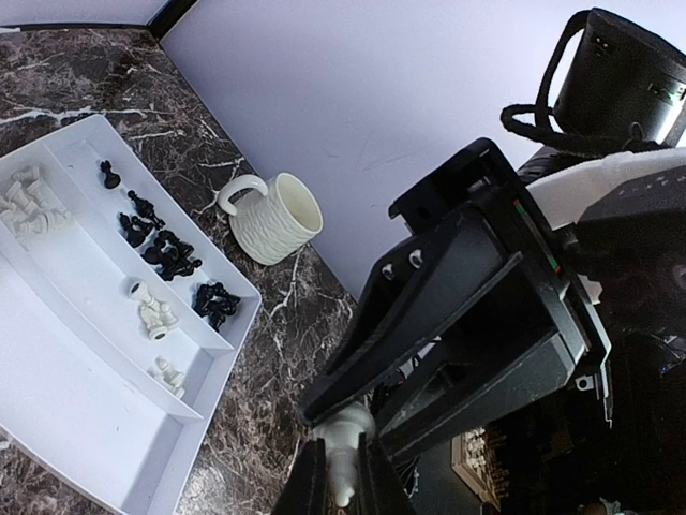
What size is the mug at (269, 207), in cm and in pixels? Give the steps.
True span ≈ 11.1 cm
Edge pixels: (252, 174), (292, 252)
Span in pixels = √((292 − 252)² + (252 − 174)²) = 88 px
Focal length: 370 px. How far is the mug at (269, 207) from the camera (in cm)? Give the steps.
Distance = focal length × true span / span in pixels = 370 × 11.1 / 88 = 46.7 cm
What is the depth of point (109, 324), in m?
0.262
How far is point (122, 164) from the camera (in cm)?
32.4
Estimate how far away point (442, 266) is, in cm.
10.5
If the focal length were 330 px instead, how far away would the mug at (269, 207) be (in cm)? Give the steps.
Distance = focal length × true span / span in pixels = 330 × 11.1 / 88 = 41.6 cm
